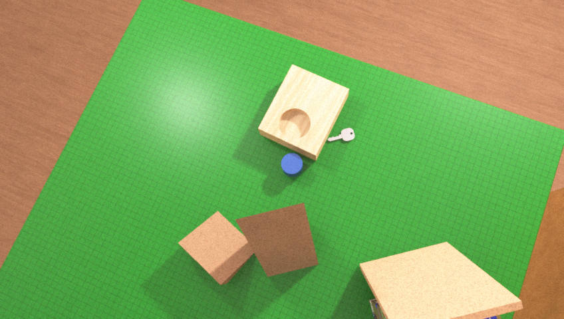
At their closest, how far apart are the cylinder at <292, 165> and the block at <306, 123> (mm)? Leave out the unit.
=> 9
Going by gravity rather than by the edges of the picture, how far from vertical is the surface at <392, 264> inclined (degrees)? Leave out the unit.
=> 21
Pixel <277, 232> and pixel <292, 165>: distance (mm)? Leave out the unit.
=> 160
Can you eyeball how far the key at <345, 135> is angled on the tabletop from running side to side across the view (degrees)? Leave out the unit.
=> 14
